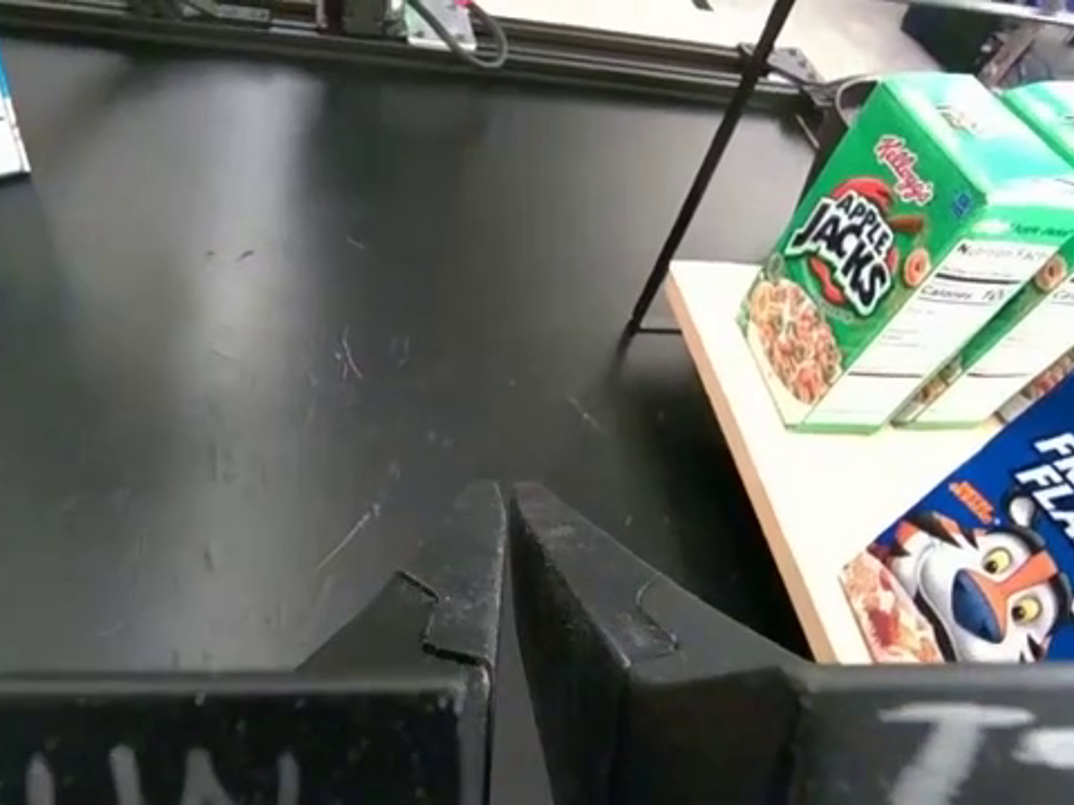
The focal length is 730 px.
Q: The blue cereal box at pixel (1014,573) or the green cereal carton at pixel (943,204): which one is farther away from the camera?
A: The green cereal carton.
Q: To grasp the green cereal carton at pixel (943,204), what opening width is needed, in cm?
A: 8.1 cm.
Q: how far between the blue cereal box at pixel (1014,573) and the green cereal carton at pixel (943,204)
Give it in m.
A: 0.116 m.
